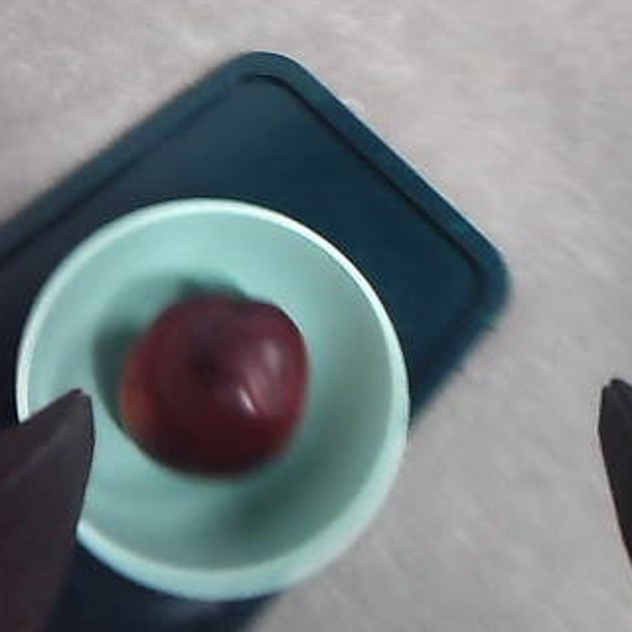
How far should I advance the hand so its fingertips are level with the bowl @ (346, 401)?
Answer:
Looks like 17.0 centimetres.
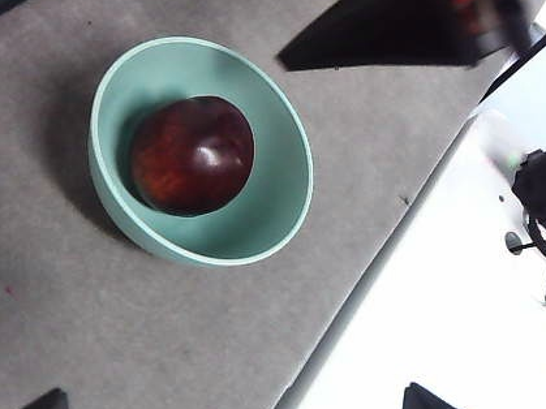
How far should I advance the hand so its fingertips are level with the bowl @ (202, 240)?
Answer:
Looks like 20.5 centimetres.
